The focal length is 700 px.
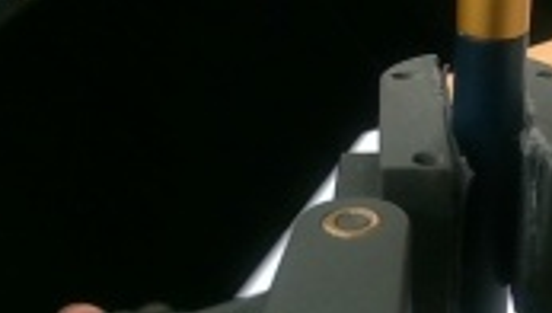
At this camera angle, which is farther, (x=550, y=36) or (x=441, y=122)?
(x=550, y=36)

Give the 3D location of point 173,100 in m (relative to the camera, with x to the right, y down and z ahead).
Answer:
(-0.182, -0.106, 1.363)

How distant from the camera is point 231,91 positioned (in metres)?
1.41

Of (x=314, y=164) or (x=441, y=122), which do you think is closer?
(x=441, y=122)

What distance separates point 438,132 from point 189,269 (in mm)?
1313

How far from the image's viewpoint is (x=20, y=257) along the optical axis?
125.8 centimetres

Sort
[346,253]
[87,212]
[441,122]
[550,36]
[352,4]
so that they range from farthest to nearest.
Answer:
[352,4]
[550,36]
[87,212]
[441,122]
[346,253]

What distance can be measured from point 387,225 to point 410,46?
1.52 metres

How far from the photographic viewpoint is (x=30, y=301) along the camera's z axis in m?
1.26

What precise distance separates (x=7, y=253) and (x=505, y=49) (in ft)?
4.15

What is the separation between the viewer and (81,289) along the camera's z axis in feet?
4.25

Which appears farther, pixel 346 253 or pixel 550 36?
pixel 550 36

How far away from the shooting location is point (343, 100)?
1.51 m

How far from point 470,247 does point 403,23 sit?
58.59 inches

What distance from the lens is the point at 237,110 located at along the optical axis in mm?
1414

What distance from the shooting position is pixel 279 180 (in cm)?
144.9

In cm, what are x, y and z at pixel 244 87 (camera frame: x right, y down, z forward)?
(-5.6, -13.7, 142.2)

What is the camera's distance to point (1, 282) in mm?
1245

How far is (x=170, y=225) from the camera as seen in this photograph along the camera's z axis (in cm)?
135.8

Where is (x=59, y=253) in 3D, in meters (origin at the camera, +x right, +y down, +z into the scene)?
(-0.356, 0.164, 1.282)

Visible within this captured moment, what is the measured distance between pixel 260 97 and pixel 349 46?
0.24m

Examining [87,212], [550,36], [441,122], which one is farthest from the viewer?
[550,36]
